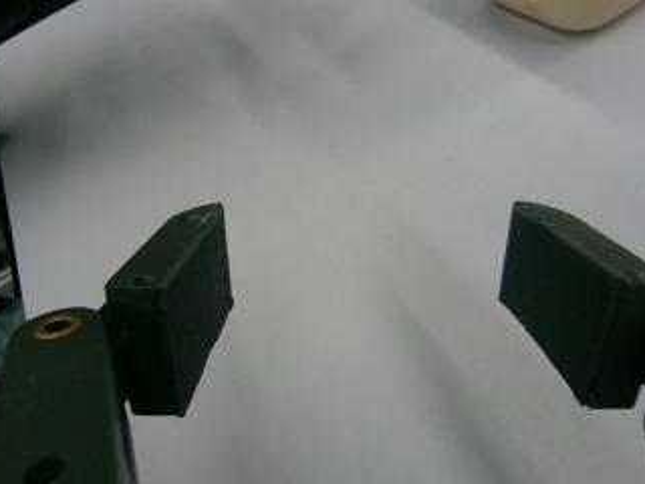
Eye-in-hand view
The range from the camera to the spot at 154,386 is 75 mm.
Straight-line distance, the spot at 605,428 to the spot at 587,109: 144 mm.
The spot at 250,416 appears at a camera distance of 168 mm.
